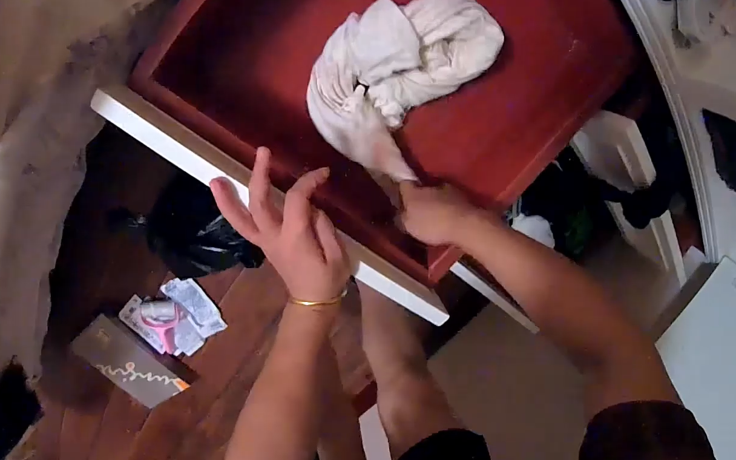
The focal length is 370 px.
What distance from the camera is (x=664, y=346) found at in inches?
19.86

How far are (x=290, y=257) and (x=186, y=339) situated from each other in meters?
0.807

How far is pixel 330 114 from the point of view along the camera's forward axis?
0.422 meters

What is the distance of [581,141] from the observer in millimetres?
518

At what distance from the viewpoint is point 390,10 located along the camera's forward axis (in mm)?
350

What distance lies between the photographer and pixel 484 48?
14.98 inches

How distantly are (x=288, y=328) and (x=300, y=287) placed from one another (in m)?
0.042

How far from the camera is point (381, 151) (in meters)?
0.457

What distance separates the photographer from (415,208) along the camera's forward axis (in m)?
0.429

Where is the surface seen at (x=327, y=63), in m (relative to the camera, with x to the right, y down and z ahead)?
(-0.048, -0.192, 0.398)

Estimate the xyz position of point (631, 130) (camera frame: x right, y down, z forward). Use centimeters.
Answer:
(31.9, -13.0, 36.3)

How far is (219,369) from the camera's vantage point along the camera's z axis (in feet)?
3.525

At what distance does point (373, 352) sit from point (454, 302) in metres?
0.404

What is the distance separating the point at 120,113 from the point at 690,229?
3.120 ft

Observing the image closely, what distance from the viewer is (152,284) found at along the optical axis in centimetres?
85.9

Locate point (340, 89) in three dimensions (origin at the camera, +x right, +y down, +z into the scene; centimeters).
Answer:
(-3.4, -16.6, 41.6)
